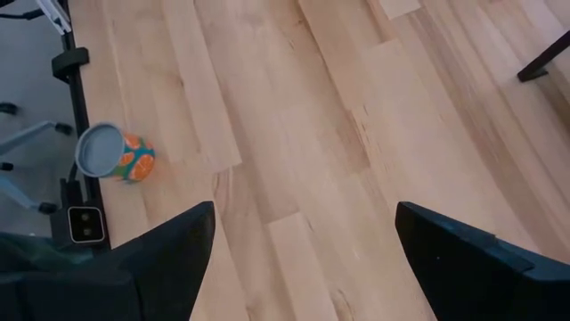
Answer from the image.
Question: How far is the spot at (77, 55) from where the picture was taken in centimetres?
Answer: 43.8

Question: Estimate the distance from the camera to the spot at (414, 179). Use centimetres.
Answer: 31.7

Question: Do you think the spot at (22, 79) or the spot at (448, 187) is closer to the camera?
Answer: spot at (448, 187)

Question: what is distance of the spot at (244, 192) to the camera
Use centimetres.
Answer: 34.6

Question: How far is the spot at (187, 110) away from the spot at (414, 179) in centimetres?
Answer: 29.4

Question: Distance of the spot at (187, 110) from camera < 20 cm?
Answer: no

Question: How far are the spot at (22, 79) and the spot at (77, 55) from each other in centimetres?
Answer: 170.9

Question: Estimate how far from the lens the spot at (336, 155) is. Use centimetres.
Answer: 33.7

